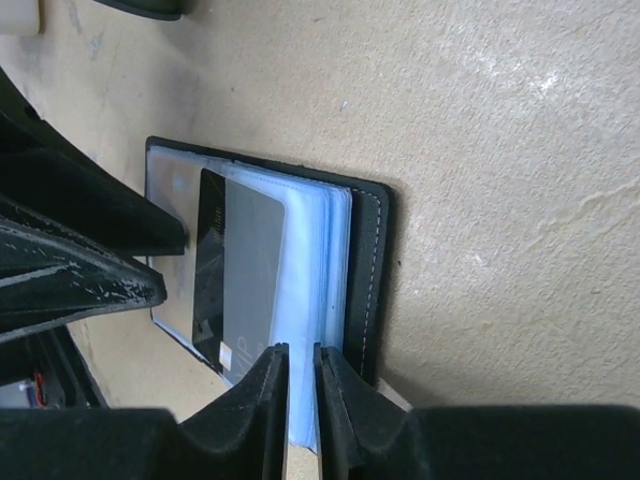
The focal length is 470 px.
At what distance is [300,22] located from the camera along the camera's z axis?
6.08 inches

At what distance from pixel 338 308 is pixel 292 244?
2.6 cm

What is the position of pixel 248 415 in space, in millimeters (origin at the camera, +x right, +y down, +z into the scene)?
(-13, 31, 82)

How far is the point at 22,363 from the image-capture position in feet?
1.43

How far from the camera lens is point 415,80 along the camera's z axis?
12.7 cm

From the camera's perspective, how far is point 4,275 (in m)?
0.16

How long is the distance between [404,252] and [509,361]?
0.04m

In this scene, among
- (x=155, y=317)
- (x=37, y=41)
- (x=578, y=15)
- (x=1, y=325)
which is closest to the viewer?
(x=578, y=15)

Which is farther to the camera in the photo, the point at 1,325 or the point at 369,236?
the point at 1,325

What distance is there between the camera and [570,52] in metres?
0.10

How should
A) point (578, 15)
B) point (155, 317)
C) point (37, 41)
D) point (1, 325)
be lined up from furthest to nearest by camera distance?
point (37, 41) → point (155, 317) → point (1, 325) → point (578, 15)

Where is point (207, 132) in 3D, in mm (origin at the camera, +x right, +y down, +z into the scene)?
(-49, -46, 202)

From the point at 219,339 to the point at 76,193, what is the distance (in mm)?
87

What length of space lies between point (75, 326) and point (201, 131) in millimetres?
269

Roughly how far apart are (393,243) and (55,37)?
314 mm

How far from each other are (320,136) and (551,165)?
0.07m

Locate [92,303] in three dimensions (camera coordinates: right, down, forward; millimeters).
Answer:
(-88, 25, 177)

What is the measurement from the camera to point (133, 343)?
299mm

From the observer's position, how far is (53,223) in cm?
16.2

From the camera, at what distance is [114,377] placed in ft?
1.10

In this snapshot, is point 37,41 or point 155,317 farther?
point 37,41

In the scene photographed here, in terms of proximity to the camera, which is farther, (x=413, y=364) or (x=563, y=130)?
(x=413, y=364)

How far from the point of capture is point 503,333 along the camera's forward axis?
0.12m
